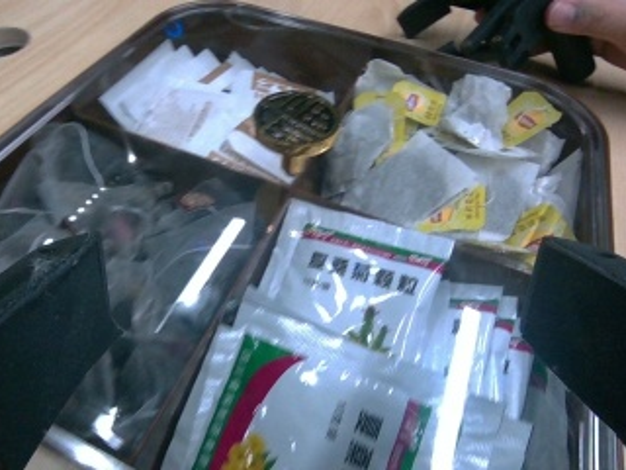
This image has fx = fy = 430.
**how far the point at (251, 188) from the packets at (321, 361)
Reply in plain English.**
The 3D distance between the point at (251, 188) and the packets at (321, 361) comes to 3.4 inches.

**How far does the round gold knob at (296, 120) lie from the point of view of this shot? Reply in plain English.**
In this image, the depth of the round gold knob at (296, 120) is roughly 6.1 inches.

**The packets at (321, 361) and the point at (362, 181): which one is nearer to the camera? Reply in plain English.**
The nearer to the camera, of the packets at (321, 361) and the point at (362, 181), is the packets at (321, 361).

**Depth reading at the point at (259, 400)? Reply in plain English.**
The point at (259, 400) is at a depth of 5.4 inches.

